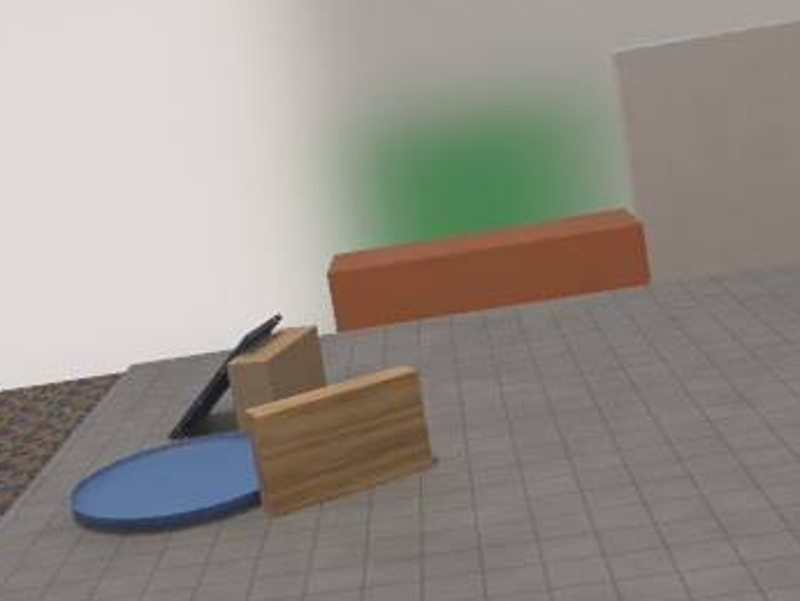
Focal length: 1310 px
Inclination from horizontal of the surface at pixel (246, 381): 90 degrees
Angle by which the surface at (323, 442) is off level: 90 degrees
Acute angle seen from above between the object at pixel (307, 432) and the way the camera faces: 65 degrees
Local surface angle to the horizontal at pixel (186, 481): 0 degrees
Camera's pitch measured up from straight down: 79 degrees
